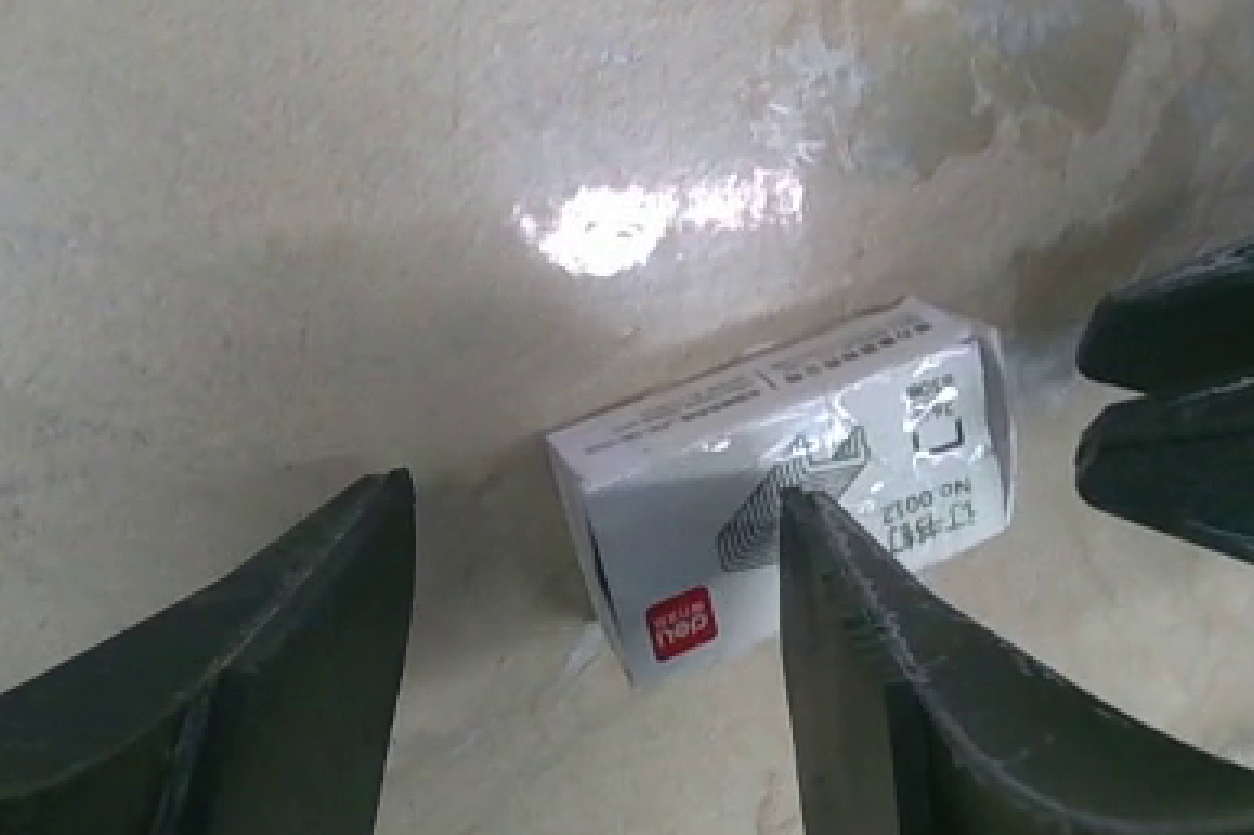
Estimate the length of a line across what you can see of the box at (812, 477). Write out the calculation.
Physical size ≈ 5.8 cm
Opposite edges: (583, 565), (1004, 404)
Size in pixels = √((1004 - 583)² + (565 - 404)²) = 451 px
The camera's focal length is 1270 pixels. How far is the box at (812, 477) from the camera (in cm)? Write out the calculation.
Depth = focal length · physical size / size in pixels = 1270 · 5.8 / 451 = 16.3 cm
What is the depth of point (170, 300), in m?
0.139
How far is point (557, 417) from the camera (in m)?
0.160
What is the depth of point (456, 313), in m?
0.152
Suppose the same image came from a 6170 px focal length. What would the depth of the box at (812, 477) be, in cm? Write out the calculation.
Depth = focal length · physical size / size in pixels = 6170 · 5.8 / 451 = 79.3 cm
